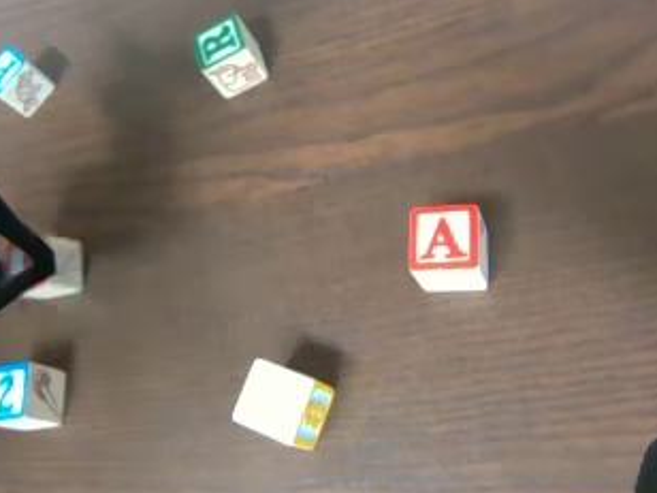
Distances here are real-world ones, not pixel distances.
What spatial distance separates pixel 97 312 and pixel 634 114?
296mm

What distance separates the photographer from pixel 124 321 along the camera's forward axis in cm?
37.9

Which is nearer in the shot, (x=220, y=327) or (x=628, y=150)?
(x=628, y=150)

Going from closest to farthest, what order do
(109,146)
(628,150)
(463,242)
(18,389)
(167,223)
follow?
(463,242), (628,150), (18,389), (167,223), (109,146)

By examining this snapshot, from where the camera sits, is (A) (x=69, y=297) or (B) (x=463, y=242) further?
(A) (x=69, y=297)

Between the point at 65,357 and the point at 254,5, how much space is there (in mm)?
241

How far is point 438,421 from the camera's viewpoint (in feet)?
1.004

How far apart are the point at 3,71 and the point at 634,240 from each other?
0.390m

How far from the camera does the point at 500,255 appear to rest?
1.059ft

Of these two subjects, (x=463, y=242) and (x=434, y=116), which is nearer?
(x=463, y=242)

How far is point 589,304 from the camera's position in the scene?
302 mm

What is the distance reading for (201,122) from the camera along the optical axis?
16.11 inches

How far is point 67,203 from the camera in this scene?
423mm

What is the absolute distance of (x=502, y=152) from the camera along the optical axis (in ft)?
1.115

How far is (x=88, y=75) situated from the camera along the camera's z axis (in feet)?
1.499

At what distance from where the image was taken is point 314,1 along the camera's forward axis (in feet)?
1.352

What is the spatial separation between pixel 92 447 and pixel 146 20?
0.275m

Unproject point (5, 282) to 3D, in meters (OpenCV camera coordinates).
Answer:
(-0.157, 0.018, 0.327)

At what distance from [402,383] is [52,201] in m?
0.252

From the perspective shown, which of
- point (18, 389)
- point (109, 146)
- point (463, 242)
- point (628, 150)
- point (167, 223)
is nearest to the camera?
point (463, 242)

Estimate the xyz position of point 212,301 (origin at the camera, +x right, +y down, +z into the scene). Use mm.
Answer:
(-62, 29, 365)

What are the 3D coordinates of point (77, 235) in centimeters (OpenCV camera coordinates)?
(-15.2, -0.6, 41.1)

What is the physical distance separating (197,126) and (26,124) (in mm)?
138
